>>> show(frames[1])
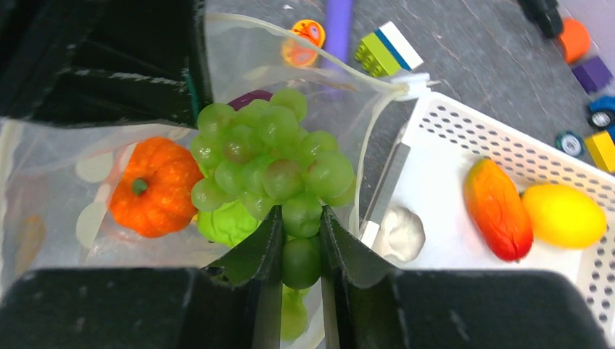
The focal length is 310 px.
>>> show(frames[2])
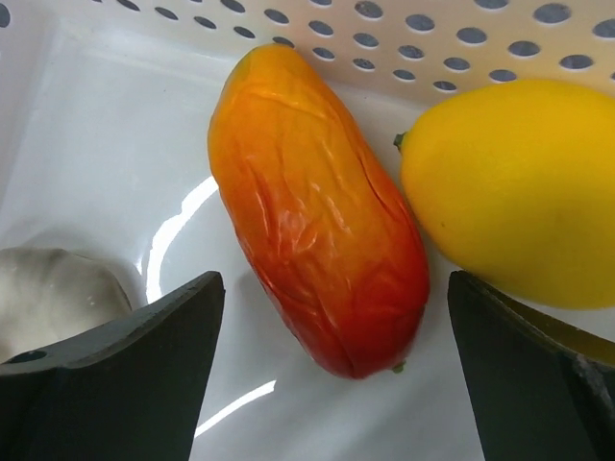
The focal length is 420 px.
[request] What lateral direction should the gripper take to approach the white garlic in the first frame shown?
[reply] right
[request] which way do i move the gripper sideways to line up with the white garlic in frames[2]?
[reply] left
